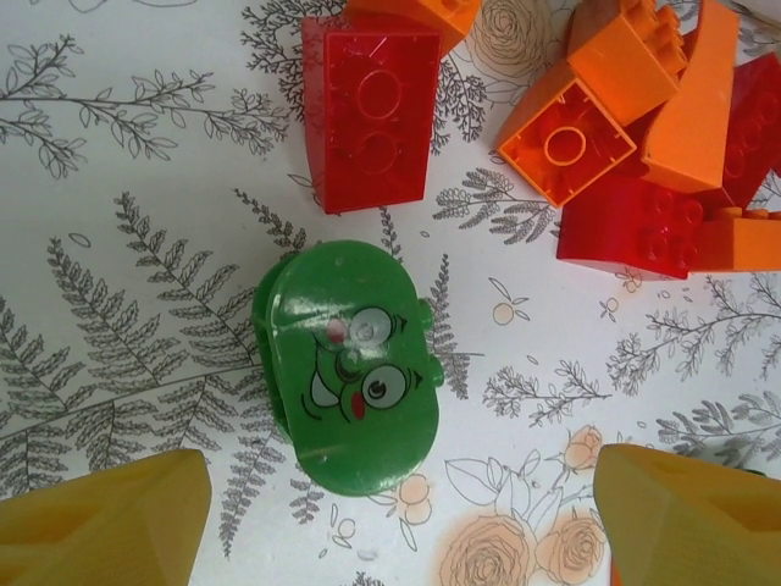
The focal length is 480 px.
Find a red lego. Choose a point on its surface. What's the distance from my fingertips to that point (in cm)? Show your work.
Where the fingertips would meet: pixel (403, 467), depth: about 9.4 cm
Red lego: pixel (370, 104), depth: about 12.5 cm
Ahead = object depth - fingertip depth = 12.5 - 9.4 = 3.1 cm
Right of the fingertips: about -0.8 cm
Down from the fingertips: about -8.4 cm
Straight-line distance = sqrt(ahead^2 + right^2 + down^2) = sqrt(3.1^2 + (-0.8)^2 + (-8.4)^2) = 9.0 cm
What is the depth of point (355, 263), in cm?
11.5
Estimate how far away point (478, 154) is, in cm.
16.5
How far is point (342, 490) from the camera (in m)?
0.114
